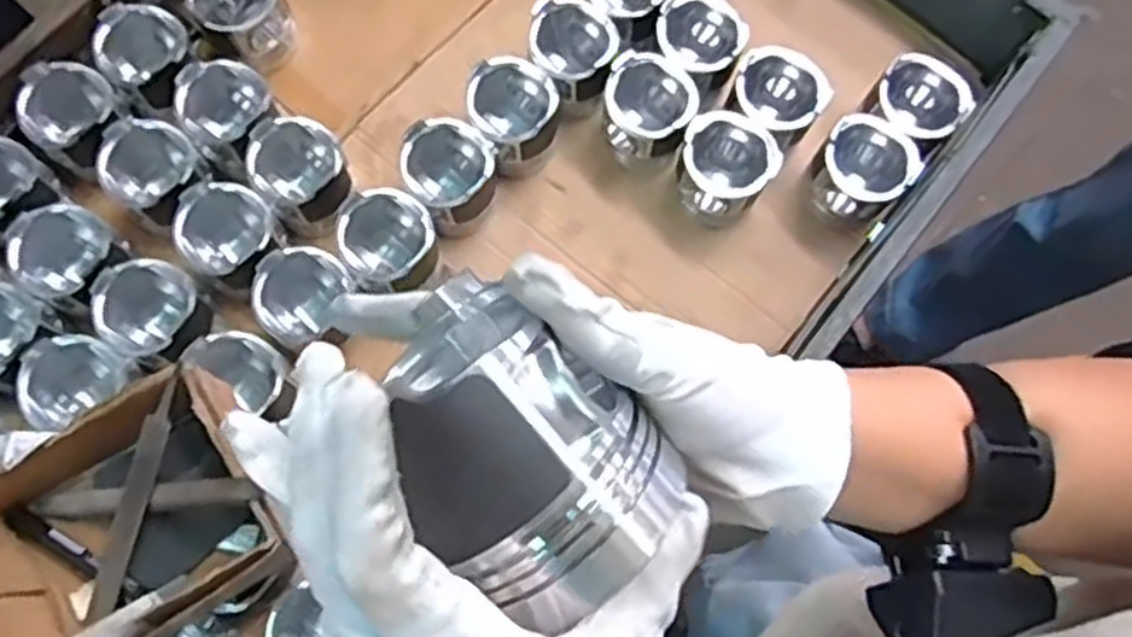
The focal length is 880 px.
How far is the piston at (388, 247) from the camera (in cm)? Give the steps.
Opposite edges: (387, 187), (387, 293)
Physical size ≈ 9.7 cm
Apparent size = 293 − 187 = 106 px
Distance = focal length × physical size / apparent size = 880 × 9.7 / 106 = 80.5 cm
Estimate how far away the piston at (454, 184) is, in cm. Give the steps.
Opposite edges: (448, 117), (448, 237)
Physical size ≈ 11.3 cm
Apparent size = 237 − 117 = 120 px
Distance = focal length × physical size / apparent size = 880 × 11.3 / 120 = 82.9 cm
